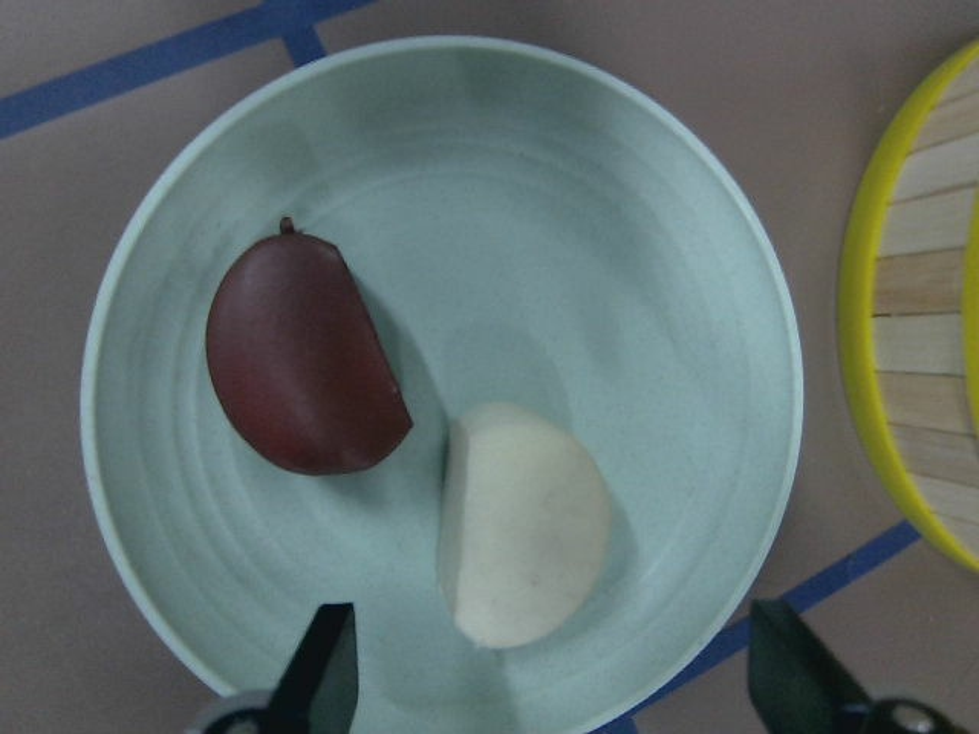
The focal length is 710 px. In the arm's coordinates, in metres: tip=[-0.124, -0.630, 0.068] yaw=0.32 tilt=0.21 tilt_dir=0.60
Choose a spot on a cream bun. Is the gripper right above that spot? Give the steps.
Cream bun: at (522, 528)
Going straight down, the gripper lands at: (522, 586)
Error right in the picture ≈ 0.000 m
Error up in the picture ≈ 0.016 m
Picture right, in the arm's axes = (cos(yaw), sin(yaw)) = (cos(0.32), sin(0.32)) = (0.949, 0.315)
Picture up, in the arm's axes = (-sin(yaw), cos(yaw)) = (-0.315, 0.949)
Move = error right * picture right + error up * picture up = 0.000 * (0.949, 0.315) + 0.016 * (-0.315, 0.949) = (-0.005, 0.015) m
Target = tip + move = (-0.124, -0.630) + (-0.005, 0.015) = (-0.129, -0.615) m
Distance to move = sqrt((-0.005)^2 + 0.015^2) = 0.016 m
Lined up (within 0.02 m)? 0.016 < 0.02, so yes
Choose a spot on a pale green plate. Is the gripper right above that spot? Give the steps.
Pale green plate: at (612, 231)
Going straight down, the gripper lands at: (522, 586)
Error right in the picture ≈ 0.037 m
Error up in the picture ≈ 0.097 m
Picture right, in the arm's axes = (cos(yaw), sin(yaw)) = (cos(0.32), sin(0.32)) = (0.949, 0.315)
Picture up, in the arm's axes = (-sin(yaw), cos(yaw)) = (-0.315, 0.949)
Move = error right * picture right + error up * picture up = 0.037 * (0.949, 0.315) + 0.097 * (-0.315, 0.949) = (0.005, 0.104) m
Target = tip + move = (-0.124, -0.630) + (0.005, 0.104) = (-0.119, -0.526) m
Distance to move = sqrt(0.005^2 + 0.104^2) = 0.104 m
Lined up (within 0.02 m)? 0.104 >= 0.02, so no
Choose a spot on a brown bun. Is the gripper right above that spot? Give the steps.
Brown bun: at (299, 367)
Going straight down, the gripper lands at: (522, 586)
Error right in the picture ≈ -0.054 m
Error up in the picture ≈ 0.058 m
Picture right, in the arm's axes = (cos(yaw), sin(yaw)) = (cos(0.32), sin(0.32)) = (0.949, 0.315)
Picture up, in the arm's axes = (-sin(yaw), cos(yaw)) = (-0.315, 0.949)
Move = error right * picture right + error up * picture up = -0.054 * (0.949, 0.315) + 0.058 * (-0.315, 0.949) = (-0.070, 0.038) m
Target = tip + move = (-0.124, -0.630) + (-0.070, 0.038) = (-0.194, -0.592) m
Distance to move = sqrt((-0.070)^2 + 0.038^2) = 0.080 m
Lined up (within 0.02 m)? 0.080 >= 0.02, so no
